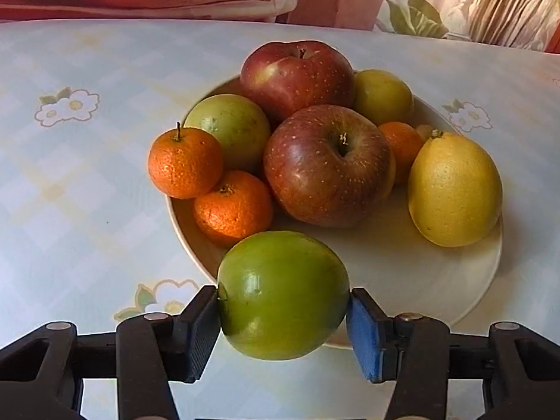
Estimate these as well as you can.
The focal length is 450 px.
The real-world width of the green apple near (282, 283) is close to 1.6 in.
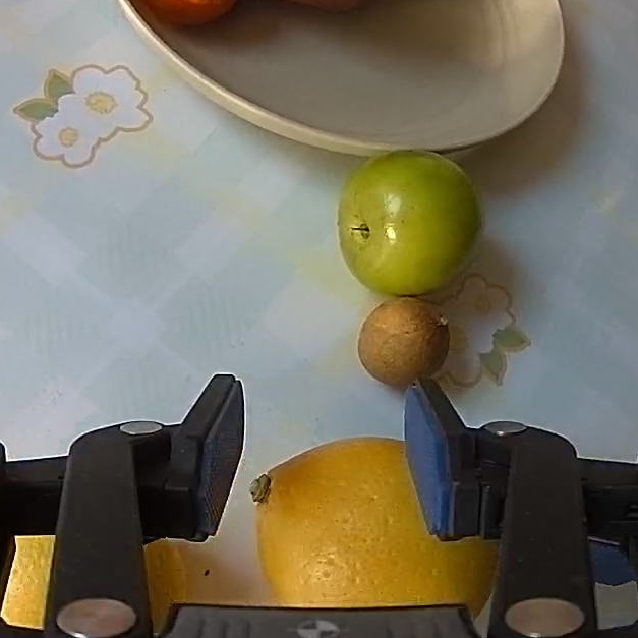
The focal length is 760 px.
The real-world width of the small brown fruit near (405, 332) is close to 1.1 in.
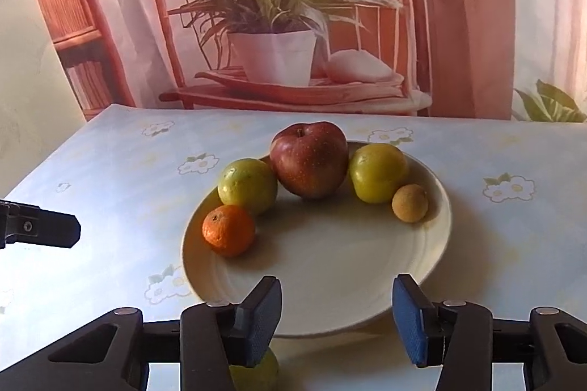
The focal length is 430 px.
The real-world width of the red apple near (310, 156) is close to 2.3 in.
